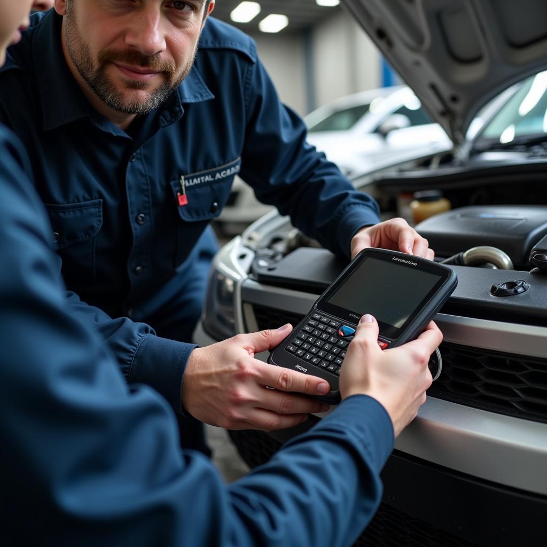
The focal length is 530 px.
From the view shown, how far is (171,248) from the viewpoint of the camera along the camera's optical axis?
125cm

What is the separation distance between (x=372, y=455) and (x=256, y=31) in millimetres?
10922

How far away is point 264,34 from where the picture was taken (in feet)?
34.6

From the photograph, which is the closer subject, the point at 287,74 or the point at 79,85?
the point at 79,85

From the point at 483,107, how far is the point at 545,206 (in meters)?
0.55

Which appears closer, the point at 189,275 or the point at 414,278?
the point at 414,278

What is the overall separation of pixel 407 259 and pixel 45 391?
613mm

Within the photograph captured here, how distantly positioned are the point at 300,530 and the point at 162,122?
872 millimetres

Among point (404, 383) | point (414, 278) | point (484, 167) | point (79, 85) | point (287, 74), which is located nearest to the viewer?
point (404, 383)

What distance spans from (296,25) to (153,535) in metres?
10.9

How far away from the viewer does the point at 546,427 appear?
2.36ft

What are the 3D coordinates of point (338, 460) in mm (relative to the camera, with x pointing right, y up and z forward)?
(63, -180, 513)

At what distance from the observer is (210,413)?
796 millimetres

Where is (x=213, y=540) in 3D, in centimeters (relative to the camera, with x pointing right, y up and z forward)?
(-5, -22, 43)

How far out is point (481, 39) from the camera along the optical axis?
4.80 feet

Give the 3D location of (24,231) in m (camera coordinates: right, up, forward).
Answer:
(-0.19, 0.03, 0.40)

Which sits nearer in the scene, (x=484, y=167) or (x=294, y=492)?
(x=294, y=492)

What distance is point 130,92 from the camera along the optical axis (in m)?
0.96

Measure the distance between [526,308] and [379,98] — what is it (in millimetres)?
4099

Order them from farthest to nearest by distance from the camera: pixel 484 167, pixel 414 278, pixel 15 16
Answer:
1. pixel 484 167
2. pixel 414 278
3. pixel 15 16

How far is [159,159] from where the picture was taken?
1150 millimetres

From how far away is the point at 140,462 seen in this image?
1.39 ft

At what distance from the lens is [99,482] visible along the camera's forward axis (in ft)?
1.30
